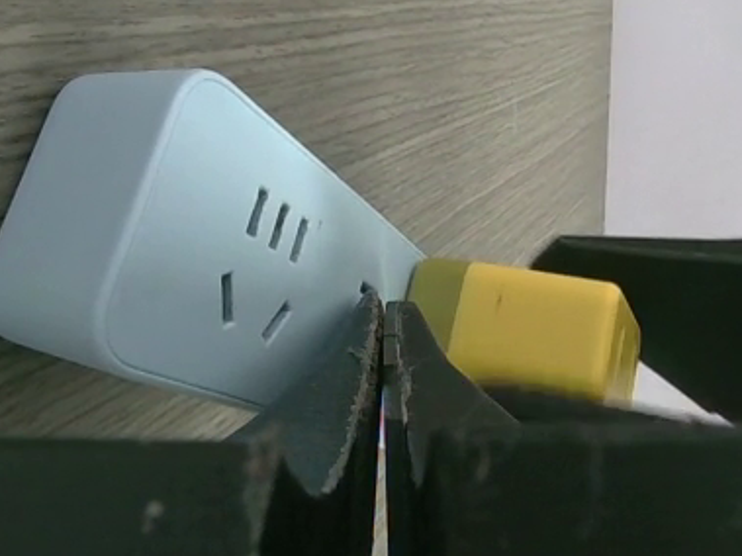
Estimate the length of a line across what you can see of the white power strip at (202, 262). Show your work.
Real size ≈ 4.3 cm
Opposite edges: (152, 382), (265, 113)
Apparent size = √((265 - 152)² + (382 - 113)²) = 292 px
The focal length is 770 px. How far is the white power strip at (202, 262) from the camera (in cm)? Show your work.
Depth = focal length × real size / apparent size = 770 × 4.3 / 292 = 11.3 cm
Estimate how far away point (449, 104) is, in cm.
25.0
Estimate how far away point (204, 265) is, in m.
0.110
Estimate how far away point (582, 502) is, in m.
0.032
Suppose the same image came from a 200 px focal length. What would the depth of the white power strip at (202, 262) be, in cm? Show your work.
Depth = focal length × real size / apparent size = 200 × 4.3 / 292 = 2.9 cm
